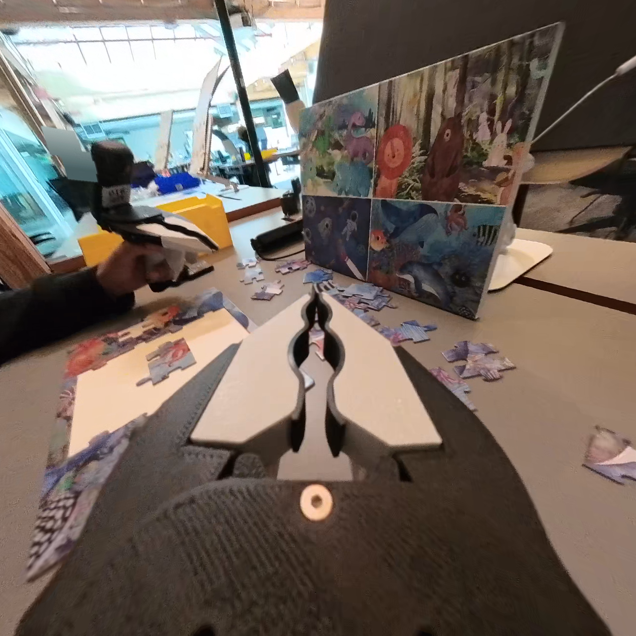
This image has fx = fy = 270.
1. camera to point <108, 15> distance pls
[1] 4141 mm
[2] 1932 mm
[3] 902 mm
1
2. Let me know the depth of point <620, 56>.
[1] 78 mm
[2] 183 mm
[3] 280 mm
[4] 119 mm
2
3. What's the z-distance of point <401, 313> from the camera?
[1] 115 mm
[2] 312 mm
[3] 189 mm
2
4. Could you check which is nearer to the camera, point <210, 356> or point <74, 280>?
[1] point <74, 280>
[2] point <210, 356>
2
